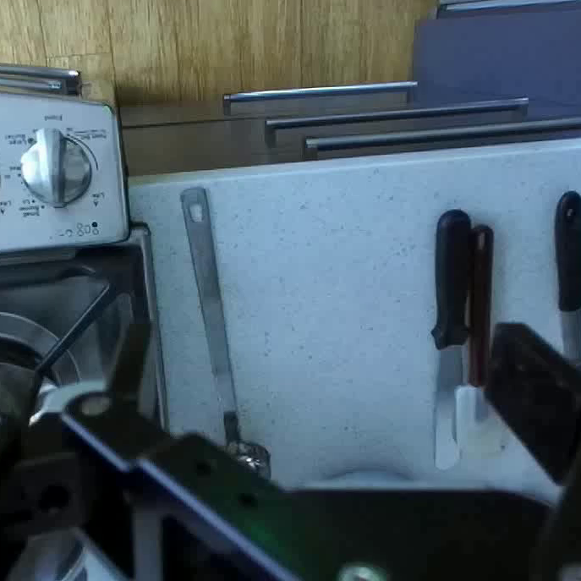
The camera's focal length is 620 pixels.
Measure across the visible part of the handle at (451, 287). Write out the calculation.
True span: about 13.0 cm
Opposite edges: (449, 345), (455, 209)
Apparent span = sqrt((455 - 449)^2 + (345 - 209)^2) = 136 px
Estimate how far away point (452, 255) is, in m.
0.549
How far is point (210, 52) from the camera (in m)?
1.424
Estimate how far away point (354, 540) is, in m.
0.076
